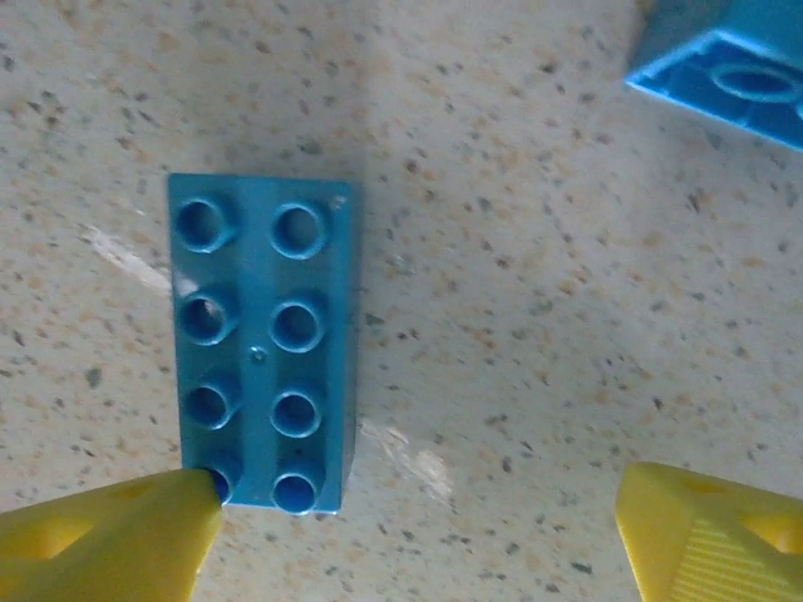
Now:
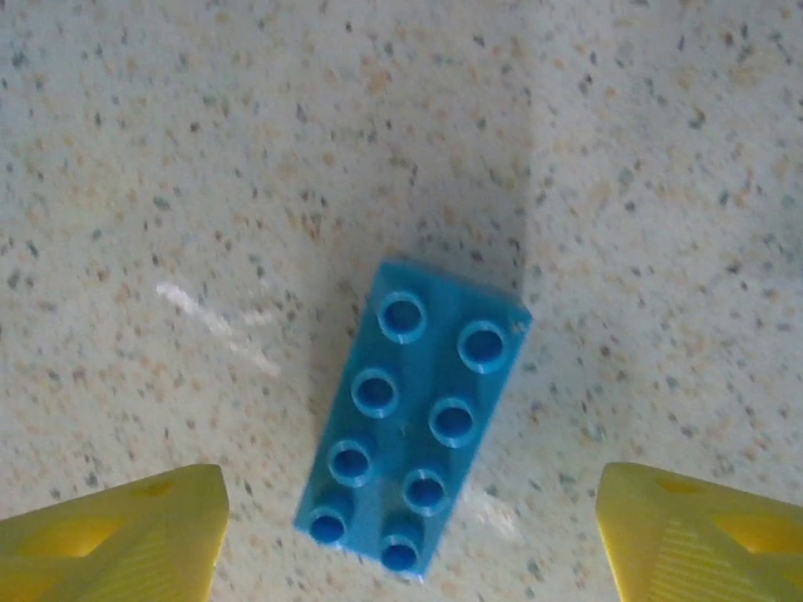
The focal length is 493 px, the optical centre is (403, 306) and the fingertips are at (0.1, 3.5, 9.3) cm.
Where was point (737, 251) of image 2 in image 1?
[552, 45]
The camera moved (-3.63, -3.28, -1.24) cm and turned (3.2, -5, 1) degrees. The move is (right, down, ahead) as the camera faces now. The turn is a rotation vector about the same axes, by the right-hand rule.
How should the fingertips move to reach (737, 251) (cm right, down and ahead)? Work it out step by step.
In image 1: (552, 45)
Lens distortion: small
Corrected for the turn = (552, 45) rotated by (-3.2, 5, -1) degrees = (591, 69)
Shift in y = 69 − 251 = -182 px
Pixels from centre = 69 − 306 = -237 px
Depth = (focal length × move down − pixels from centre × move ahead) / shift = (493 × (-3.28) − (-237) × (-1.24)) / (-182) = (-1617.04 − 293.88) / (-182) = -1910.92 / (-182) = 10.5 cm
Right of the camera = (x − centre x) × depth / focal length = (737 − 403) × 10.5 / 493 = 7.1 cm
Down from the camera = (y − centre y) × depth / focal length = (251 − 306) × 10.5 / 493 = -1.2 cm
From the fingertips = (right, down, depth) − fingertips = (7.1, -1.2, 10.5) − (0.1, 3.5, 9.3) = (7.0, -4.7, 1.2) cm
Would the fingertips close on that exact spot? no
